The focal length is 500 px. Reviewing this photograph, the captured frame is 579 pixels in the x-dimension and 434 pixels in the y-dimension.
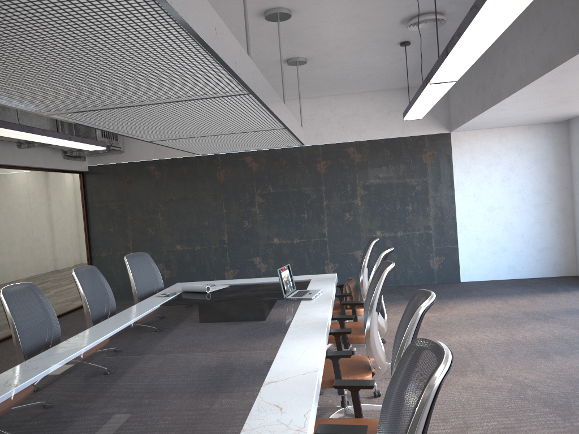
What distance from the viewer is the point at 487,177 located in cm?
840

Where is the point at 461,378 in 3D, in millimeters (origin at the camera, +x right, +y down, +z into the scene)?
(1467, 1380, 4272)

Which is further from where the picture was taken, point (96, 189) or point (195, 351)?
point (96, 189)

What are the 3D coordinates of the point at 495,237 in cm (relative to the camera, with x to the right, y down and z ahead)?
(346, 34, 843)

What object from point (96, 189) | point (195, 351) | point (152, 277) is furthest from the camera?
point (96, 189)

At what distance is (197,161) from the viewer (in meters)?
8.99

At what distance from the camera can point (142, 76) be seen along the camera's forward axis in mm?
2497

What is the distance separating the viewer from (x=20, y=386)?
2.72 m

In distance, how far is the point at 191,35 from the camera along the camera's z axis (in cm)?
190

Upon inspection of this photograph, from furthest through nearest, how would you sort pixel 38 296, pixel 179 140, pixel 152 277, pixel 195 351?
pixel 152 277 → pixel 179 140 → pixel 38 296 → pixel 195 351

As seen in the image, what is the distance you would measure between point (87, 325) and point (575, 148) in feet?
24.8

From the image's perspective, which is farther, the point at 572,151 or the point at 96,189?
the point at 96,189

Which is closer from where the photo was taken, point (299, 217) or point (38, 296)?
point (38, 296)

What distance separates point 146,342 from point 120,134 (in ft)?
5.84

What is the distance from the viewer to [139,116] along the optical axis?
3.55 metres

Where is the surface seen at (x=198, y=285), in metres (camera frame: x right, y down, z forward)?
(-1.03, 0.77, 5.68)

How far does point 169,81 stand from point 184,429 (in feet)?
5.60

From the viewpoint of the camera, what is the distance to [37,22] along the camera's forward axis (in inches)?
67.4

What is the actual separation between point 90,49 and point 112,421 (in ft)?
5.16

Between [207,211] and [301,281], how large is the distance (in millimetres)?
4043

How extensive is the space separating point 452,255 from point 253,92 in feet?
21.1

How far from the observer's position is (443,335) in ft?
18.2

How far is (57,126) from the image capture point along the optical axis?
22.0ft
